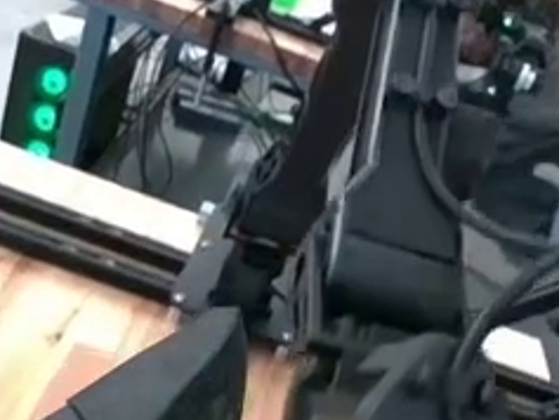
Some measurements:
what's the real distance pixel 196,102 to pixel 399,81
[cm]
240.4 centimeters.
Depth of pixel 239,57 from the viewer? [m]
1.699 meters.
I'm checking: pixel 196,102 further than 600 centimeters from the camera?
Nope.
